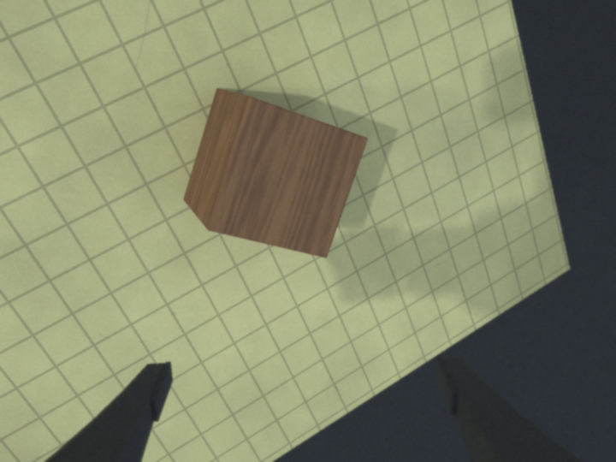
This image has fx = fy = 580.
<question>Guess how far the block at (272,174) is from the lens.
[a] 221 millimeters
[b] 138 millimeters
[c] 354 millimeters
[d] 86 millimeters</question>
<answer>a</answer>
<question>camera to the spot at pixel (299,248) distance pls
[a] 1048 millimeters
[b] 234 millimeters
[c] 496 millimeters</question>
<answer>b</answer>
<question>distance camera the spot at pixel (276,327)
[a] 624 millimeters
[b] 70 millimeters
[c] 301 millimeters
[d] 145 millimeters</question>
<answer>c</answer>
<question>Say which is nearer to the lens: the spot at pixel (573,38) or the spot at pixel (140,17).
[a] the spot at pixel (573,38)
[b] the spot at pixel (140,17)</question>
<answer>b</answer>
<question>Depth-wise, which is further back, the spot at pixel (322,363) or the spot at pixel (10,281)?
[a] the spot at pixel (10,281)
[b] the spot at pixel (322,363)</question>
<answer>b</answer>
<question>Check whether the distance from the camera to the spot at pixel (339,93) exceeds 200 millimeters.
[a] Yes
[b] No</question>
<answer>a</answer>
